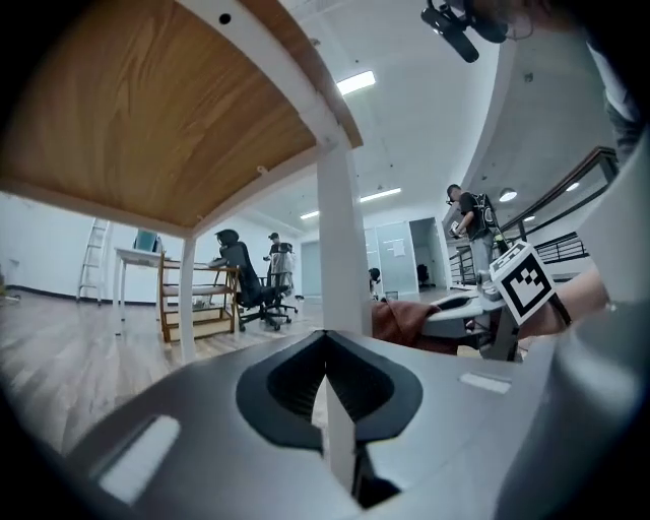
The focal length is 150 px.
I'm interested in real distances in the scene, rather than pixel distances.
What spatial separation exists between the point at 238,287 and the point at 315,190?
4600 mm

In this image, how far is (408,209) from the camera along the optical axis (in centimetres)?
464.9

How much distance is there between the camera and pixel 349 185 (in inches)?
7.50

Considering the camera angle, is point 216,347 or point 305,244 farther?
point 305,244

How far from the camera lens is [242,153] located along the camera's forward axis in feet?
0.838

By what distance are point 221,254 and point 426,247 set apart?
584.1cm

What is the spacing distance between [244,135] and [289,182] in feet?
0.415

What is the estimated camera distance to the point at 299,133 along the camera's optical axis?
229 millimetres

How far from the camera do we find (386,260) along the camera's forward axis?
15.840ft

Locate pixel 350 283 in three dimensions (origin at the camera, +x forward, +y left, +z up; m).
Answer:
(0.172, -0.032, -0.030)

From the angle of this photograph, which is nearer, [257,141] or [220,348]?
[257,141]

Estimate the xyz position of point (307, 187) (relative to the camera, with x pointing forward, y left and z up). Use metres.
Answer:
(4.964, 0.546, 2.415)

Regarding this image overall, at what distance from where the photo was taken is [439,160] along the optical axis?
10.674 feet

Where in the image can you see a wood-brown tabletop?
[152,111]

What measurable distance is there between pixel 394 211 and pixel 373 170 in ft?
5.252

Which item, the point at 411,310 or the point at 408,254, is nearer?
the point at 411,310

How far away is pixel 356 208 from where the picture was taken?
200 mm

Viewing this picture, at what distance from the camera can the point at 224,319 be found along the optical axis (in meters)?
1.286
